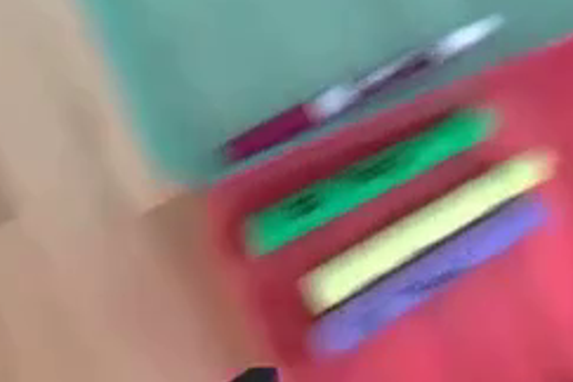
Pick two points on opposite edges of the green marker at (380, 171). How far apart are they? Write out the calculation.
Physical size: about 12.7 cm
Endpoints: (246, 242), (491, 114)
Size in the image = sqrt((491 - 246)^2 + (242 - 114)^2) = 276 px
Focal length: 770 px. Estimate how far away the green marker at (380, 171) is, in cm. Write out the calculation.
Depth = focal length * physical size / size in the image = 770 * 12.7 / 276 = 35.4 cm
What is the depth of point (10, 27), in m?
0.319
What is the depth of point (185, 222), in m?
0.336
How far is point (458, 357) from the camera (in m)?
0.362
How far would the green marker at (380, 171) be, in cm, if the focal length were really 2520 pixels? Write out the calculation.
Depth = focal length * physical size / size in the image = 2520 * 12.7 / 276 = 116.0 cm
